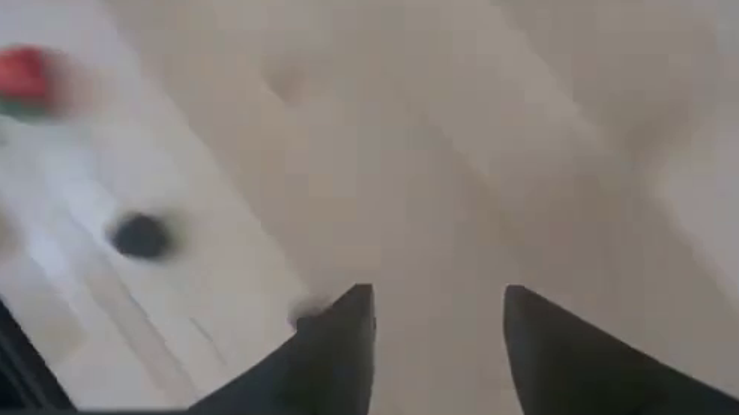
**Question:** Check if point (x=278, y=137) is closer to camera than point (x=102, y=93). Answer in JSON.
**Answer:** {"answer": true}

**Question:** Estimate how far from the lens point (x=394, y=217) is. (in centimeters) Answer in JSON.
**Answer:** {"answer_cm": 20.3}

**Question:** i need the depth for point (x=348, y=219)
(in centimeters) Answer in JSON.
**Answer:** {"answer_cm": 21.3}

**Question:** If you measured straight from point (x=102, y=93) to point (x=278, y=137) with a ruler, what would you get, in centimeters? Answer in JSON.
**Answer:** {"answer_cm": 11.2}

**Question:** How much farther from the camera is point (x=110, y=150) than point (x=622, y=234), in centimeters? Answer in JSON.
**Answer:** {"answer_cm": 10.3}

